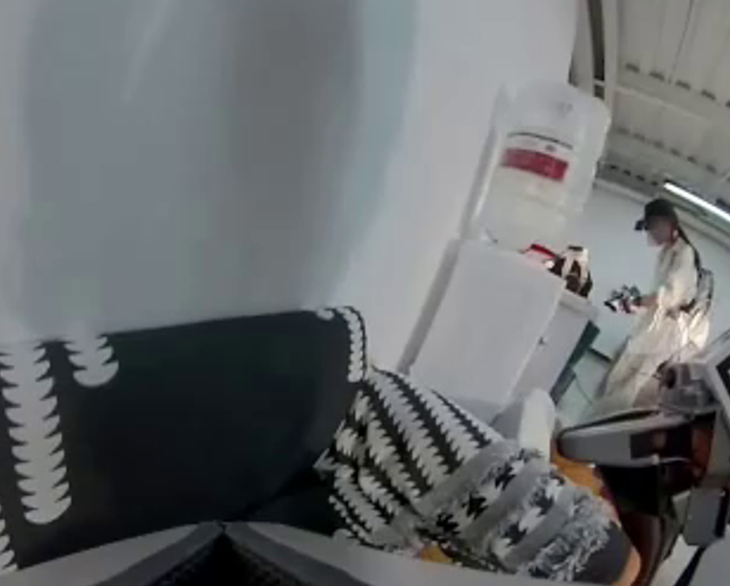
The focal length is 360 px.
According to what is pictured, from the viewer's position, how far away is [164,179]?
0.315m

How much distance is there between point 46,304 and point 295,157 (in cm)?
34.9

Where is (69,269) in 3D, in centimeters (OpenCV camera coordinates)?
(-26.2, -3.2, 25.3)

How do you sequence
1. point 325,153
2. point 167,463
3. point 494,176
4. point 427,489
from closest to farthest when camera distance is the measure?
point 167,463 → point 325,153 → point 427,489 → point 494,176

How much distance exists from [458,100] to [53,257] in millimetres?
853

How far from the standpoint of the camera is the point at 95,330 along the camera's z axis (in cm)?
29.2

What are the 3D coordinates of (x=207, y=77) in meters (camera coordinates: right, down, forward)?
(-0.139, -0.225, 0.318)

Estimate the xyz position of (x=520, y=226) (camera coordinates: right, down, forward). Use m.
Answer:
(0.416, -0.177, 1.011)

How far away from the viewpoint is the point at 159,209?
0.320 m

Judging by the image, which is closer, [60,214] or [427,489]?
[60,214]

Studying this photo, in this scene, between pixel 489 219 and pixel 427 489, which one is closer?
pixel 427 489

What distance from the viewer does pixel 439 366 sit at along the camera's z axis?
1.078 meters

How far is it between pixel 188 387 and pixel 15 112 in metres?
0.314

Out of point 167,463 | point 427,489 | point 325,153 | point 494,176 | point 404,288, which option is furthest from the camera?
point 494,176

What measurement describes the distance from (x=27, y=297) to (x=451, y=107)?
2.811 feet

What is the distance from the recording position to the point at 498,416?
1.006 m

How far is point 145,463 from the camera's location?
294mm

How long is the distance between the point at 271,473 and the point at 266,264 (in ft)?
1.025

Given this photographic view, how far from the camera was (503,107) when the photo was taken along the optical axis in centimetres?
102.1

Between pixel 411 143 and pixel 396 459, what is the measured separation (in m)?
0.567

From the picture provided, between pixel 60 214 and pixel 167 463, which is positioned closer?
pixel 60 214

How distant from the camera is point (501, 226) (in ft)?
3.413

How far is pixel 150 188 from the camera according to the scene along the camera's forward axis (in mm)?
304
